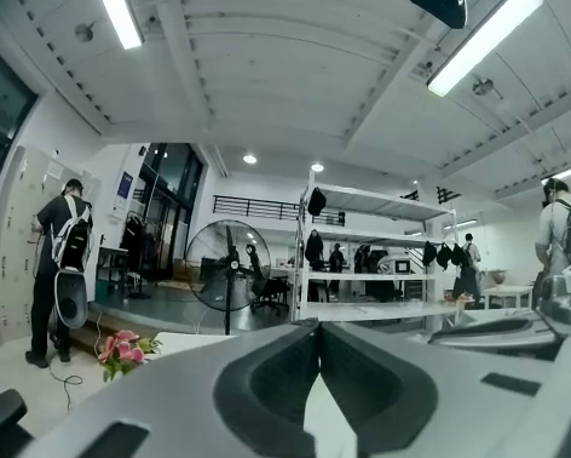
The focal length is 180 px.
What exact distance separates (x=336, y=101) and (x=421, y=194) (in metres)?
2.014

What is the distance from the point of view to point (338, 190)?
1.724 meters

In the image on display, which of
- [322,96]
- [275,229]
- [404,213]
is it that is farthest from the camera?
[275,229]

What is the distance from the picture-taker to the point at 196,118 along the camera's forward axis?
2230 mm

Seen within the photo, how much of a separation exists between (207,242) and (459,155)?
367.4 cm

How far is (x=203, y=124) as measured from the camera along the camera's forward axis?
2.147 metres

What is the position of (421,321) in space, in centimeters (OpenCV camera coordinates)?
(200.1, 141.6, 209.0)

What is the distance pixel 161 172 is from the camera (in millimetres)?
4587

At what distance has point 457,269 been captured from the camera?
160.6 cm

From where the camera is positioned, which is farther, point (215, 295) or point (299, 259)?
point (299, 259)

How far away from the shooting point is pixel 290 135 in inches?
93.86

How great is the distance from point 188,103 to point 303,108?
1445 mm

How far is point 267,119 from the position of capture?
7.393 ft

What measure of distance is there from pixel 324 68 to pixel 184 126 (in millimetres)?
1987

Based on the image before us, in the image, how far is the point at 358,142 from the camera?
7.938 ft

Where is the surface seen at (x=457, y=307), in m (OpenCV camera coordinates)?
(2.090, 0.981, 1.541)

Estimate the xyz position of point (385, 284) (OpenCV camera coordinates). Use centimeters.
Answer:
(161.7, 91.5, 263.3)

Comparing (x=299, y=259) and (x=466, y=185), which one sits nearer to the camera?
(x=299, y=259)

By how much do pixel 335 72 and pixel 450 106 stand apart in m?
1.381

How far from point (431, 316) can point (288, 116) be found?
341.4cm

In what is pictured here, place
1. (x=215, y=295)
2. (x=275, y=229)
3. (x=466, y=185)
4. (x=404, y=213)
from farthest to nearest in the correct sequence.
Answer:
(x=275, y=229) > (x=466, y=185) > (x=404, y=213) > (x=215, y=295)

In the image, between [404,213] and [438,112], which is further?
[404,213]

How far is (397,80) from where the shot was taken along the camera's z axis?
1.187 m
